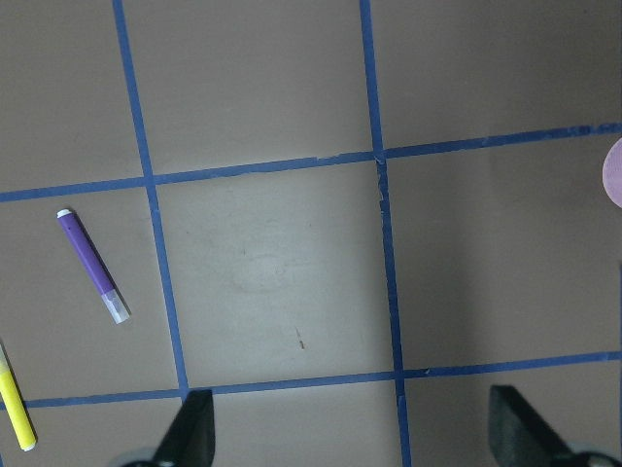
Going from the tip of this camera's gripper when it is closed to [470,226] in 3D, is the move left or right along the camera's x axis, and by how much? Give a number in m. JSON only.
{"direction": "right", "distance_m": 0.150}

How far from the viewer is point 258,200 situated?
1.547ft

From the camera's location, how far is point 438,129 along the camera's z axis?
1.479 feet

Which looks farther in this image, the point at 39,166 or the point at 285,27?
the point at 39,166

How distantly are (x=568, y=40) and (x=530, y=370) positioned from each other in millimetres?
339

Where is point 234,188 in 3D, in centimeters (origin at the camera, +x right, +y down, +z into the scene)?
(-8.2, -4.9, 47.0)

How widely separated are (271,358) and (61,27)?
0.405 metres

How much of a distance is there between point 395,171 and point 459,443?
1.029 ft

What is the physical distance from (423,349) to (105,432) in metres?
0.381

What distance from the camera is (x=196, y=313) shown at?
0.496 meters

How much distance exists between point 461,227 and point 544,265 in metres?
0.096

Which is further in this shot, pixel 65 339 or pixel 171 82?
pixel 65 339

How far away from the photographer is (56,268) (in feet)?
1.623

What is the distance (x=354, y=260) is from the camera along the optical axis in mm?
478

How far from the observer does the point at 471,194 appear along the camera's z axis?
1.509 ft

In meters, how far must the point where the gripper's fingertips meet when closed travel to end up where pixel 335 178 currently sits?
0.325

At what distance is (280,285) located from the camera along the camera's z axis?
0.486 meters

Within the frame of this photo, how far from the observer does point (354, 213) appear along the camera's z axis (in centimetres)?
46.9

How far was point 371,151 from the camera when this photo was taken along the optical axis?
1.501ft

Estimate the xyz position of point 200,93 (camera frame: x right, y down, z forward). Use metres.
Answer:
(-0.114, -0.143, 0.456)

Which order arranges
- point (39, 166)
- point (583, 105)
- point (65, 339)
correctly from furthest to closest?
point (65, 339), point (39, 166), point (583, 105)

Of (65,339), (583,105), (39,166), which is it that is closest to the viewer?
(583,105)

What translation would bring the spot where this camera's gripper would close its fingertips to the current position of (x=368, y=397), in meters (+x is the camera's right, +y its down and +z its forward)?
(0.049, 0.123, 0.343)

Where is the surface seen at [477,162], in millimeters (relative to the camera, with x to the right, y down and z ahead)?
(165, -73, 454)

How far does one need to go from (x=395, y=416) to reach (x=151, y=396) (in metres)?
0.279

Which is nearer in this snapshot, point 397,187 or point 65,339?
point 397,187

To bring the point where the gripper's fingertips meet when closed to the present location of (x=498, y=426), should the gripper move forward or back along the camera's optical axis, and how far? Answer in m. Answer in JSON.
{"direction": "back", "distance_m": 0.022}
